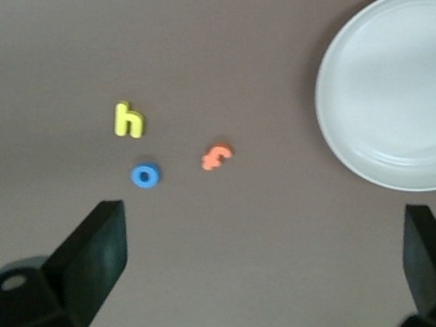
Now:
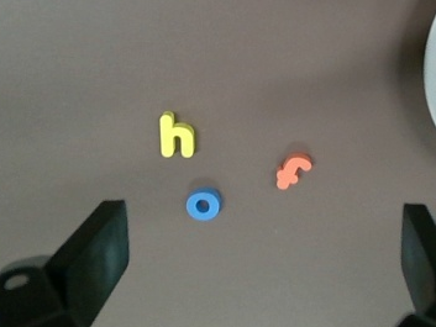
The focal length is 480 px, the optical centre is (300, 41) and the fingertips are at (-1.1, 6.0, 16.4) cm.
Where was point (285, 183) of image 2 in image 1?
[210, 165]
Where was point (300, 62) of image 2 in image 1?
[228, 74]
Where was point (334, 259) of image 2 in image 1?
[244, 229]
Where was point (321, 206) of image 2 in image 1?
[237, 186]
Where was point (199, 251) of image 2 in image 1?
[139, 211]
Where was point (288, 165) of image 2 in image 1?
[213, 151]
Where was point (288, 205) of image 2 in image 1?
[211, 183]
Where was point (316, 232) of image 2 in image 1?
[232, 206]
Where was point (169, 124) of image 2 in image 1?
[124, 110]
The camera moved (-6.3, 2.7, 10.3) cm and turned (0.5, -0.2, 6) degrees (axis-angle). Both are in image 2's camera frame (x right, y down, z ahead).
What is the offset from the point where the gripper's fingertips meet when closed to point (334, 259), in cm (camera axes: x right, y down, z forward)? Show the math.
Match in image 1: (244, 229)
Lens distortion: small
Without the rotation = (244, 229) rotated by (-0.5, 0.2, -6) degrees = (266, 239)
Parallax in x = 266 - 334 = -68 px
Pixels from centre = 266 - 300 = -34 px
Depth = (focal length × move right - pixels from centre × move ahead) / parallax = (480 × (-6.3) - (-34) × 10.3) / (-68) = (-3024 - (-350.2)) / (-68) = -2673.8 / (-68) = 39.3 cm
Right of the camera ≈ 2.8 cm
Down from the camera ≈ 18.0 cm
From the fingertips = (right, down, depth) - fingertips = (2.8, 18.0, 39.3) - (-1.1, 6.0, 16.4) = (3.9, 12.0, 22.9) cm
Between the fingers? no
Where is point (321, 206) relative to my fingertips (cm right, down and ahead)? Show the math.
Match in image 1: (237, 186)
Lens distortion: small
Without the rotation = (237, 186) rotated by (-0.5, 0.2, -6) degrees = (254, 196)
Parallax in x = 254 - 321 = -67 px
Pixels from centre = 254 - 300 = -46 px
Depth = (focal length × move right - pixels from centre × move ahead) / parallax = (480 × (-6.3) - (-46) × 10.3) / (-67) = (-3024 - (-473.8)) / (-67) = -2550.2 / (-67) = 38.1 cm
Right of the camera = (x - centre x) × depth / focal length = (321 - 300) × 38.1 / 480 = 1.7 cm
Down from the camera = (y - centre y) × depth / focal length = (206 - 41) × 38.1 / 480 = 13.1 cm
From the fingertips = (right, down, depth) - fingertips = (1.7, 13.1, 38.1) - (-1.1, 6.0, 16.4) = (2.8, 7.1, 21.7) cm
Between the fingers? no
